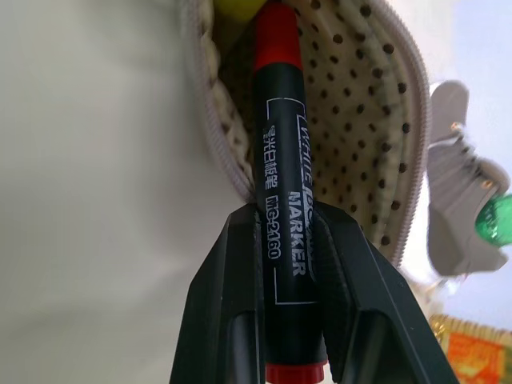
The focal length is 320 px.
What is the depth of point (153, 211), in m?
0.156
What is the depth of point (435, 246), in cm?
35.1
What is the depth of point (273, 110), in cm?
10.3
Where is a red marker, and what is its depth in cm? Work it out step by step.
Pixel: (280, 160)
Endpoints: (256, 196), (312, 192)
Apparent size = sqrt((312 - 256)**2 + (196 - 192)**2) = 56 px
Real size ~ 1.7 cm
Distance = focal length * real size / apparent size = 320 * 1.7 / 56 = 9.7 cm
